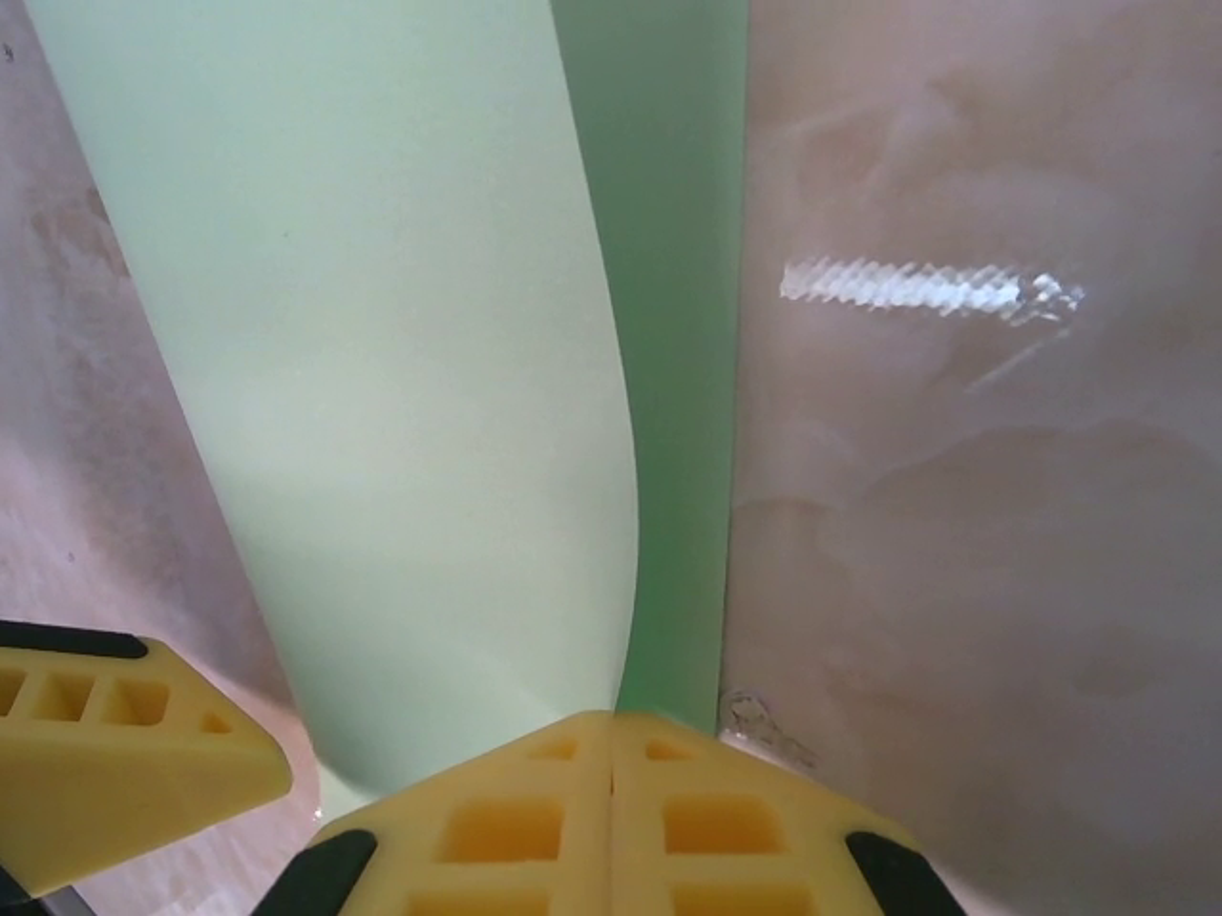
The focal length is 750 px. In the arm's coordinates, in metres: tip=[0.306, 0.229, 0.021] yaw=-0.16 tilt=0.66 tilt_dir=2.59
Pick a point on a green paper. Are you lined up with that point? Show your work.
Green paper: pixel (655, 71)
Spot straight below the gripper: (654, 718)
Error right in the image ≈ 0.001 m
Error up in the image ≈ 0.079 m
Image right, in the arm's axes = (cos(yaw), sin(yaw)) = (cos(-0.16), sin(-0.16)) = (0.987, -0.159)
Image up, in the arm's axes = (-sin(yaw), cos(yaw)) = (0.159, 0.987)
Move = error right × image right + error up × image up = 0.001 × (0.987, -0.159) + 0.079 × (0.159, 0.987) = (0.014, 0.078) m
Target = tip + move = (0.306, 0.229) + (0.014, 0.078) = (0.320, 0.307) m
Distance to move = √(0.014² + 0.078²) = 0.079 m
Lined up (within 0.02 m)? 0.079 ≥ 0.02, so no
